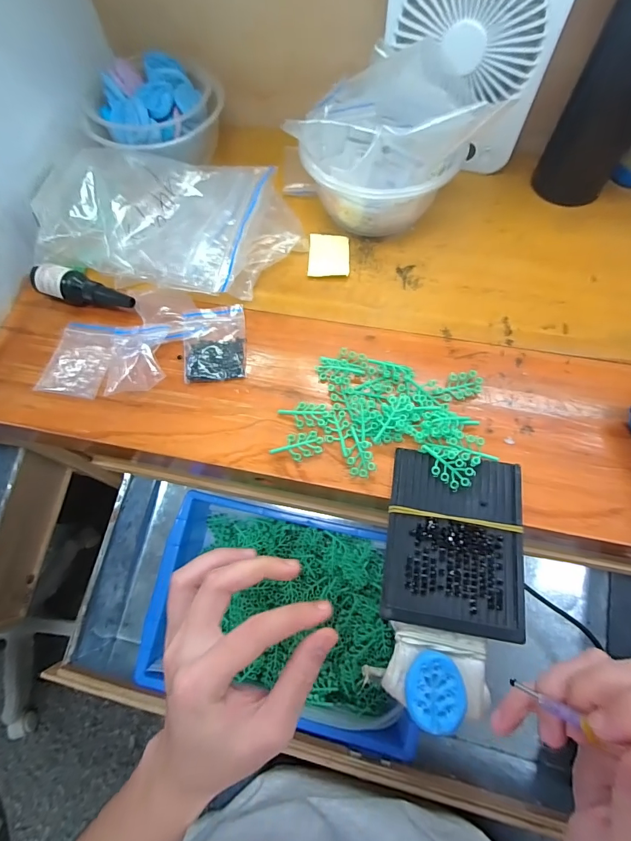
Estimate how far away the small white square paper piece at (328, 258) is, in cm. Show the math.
Edges: (328, 234), (328, 277)
Actual span ≈ 3.9 cm
Span in the image = 277 − 234 = 43 px
Focal length ≈ 390 px
Distance from the camera = focal length × actual span / span in the image = 390 × 3.9 / 43 = 35.4 cm
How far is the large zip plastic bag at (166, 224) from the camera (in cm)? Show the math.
Edges: (31, 204), (303, 238)
Actual span ≈ 23.9 cm
Span in the image = √((303 − 31)² + (238 − 204)²) = 274 px
Distance from the camera = focal length × actual span / span in the image = 390 × 23.9 / 274 = 34.0 cm
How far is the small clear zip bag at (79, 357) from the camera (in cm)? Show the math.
Edges: (92, 325), (64, 396)
Actual span ≈ 6.1 cm
Span in the image = √((92 − 64)² + (396 − 325)²) = 76 px
Distance from the camera = focal length × actual span / span in the image = 390 × 6.1 / 76 = 31.3 cm
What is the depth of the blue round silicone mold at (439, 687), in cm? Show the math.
Edges: (435, 651), (435, 735)
Actual span ≈ 4.7 cm
Span in the image = 735 − 651 = 84 px
Distance from the camera = focal length × actual span / span in the image = 390 × 4.7 / 84 = 21.8 cm
